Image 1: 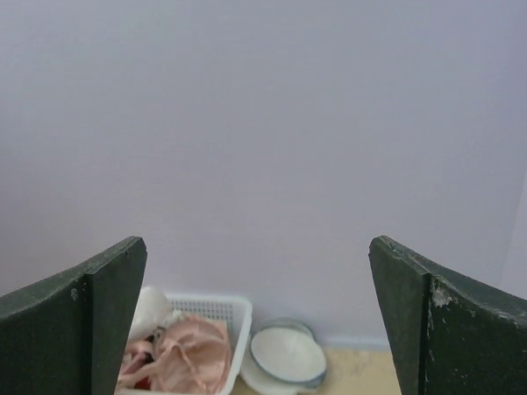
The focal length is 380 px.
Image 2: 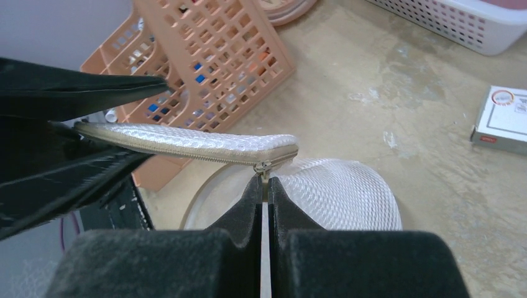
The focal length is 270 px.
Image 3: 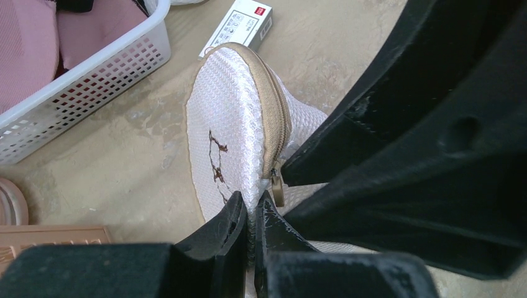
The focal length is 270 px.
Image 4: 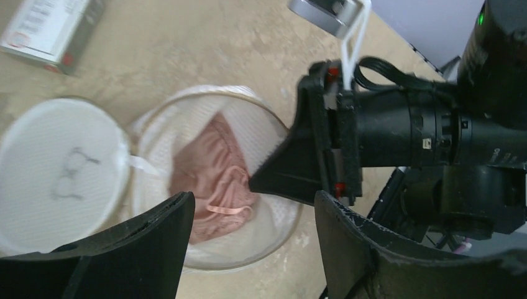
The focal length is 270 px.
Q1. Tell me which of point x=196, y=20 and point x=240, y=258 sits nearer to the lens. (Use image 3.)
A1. point x=240, y=258

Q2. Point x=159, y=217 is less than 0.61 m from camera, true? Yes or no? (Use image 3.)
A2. Yes

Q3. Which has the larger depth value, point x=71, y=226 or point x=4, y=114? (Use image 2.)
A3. point x=71, y=226

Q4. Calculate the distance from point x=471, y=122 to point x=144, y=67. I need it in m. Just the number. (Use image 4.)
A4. 0.349

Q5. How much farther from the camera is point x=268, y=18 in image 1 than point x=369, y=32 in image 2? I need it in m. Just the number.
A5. 0.195

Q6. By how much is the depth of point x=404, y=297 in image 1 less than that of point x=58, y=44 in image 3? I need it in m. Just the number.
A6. 0.168

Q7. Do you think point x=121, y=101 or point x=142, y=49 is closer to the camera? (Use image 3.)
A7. point x=142, y=49

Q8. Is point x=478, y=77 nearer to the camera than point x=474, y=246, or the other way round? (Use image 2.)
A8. point x=474, y=246

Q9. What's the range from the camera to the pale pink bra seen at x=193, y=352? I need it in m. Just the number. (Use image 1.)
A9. 0.688

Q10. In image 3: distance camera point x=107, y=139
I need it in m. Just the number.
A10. 0.372

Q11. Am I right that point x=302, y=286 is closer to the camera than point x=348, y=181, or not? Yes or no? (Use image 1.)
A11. No

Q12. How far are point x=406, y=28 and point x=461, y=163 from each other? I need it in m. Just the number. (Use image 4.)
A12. 0.443

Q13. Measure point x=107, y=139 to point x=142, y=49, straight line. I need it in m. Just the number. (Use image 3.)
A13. 0.138

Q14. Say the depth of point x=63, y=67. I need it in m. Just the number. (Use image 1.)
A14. 0.674

